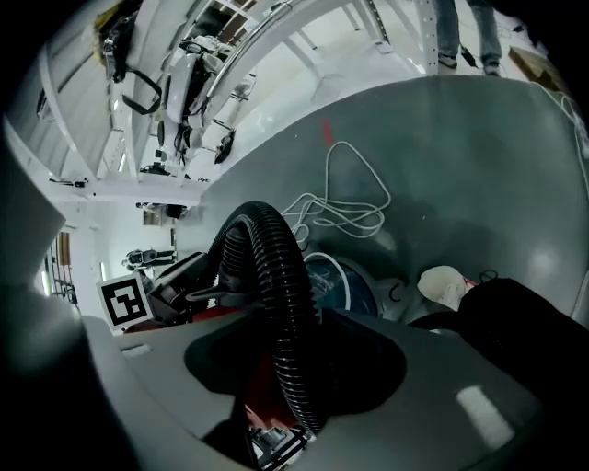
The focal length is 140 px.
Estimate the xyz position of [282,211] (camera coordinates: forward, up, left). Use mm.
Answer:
(617, 128, 56)

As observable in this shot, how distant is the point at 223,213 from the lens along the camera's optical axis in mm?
1009

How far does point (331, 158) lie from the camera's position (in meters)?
0.457

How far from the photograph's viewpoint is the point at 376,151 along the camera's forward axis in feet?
1.183

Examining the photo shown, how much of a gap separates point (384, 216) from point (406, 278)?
0.630ft

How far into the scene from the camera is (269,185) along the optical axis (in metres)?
0.662

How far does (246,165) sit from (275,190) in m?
0.359

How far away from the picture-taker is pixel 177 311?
0.171 m

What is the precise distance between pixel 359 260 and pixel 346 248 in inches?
2.25

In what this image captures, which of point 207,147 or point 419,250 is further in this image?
point 207,147

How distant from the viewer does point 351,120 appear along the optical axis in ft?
1.299

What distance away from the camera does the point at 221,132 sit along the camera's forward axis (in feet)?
5.535

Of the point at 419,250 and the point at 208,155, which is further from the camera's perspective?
the point at 208,155

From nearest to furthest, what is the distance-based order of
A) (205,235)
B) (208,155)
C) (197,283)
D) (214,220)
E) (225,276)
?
(225,276)
(197,283)
(214,220)
(205,235)
(208,155)

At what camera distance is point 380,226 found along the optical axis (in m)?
0.374

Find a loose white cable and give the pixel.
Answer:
(354,197)

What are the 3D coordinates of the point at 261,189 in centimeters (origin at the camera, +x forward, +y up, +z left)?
(69.9, 26.2, 17.2)

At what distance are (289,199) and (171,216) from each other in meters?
2.553
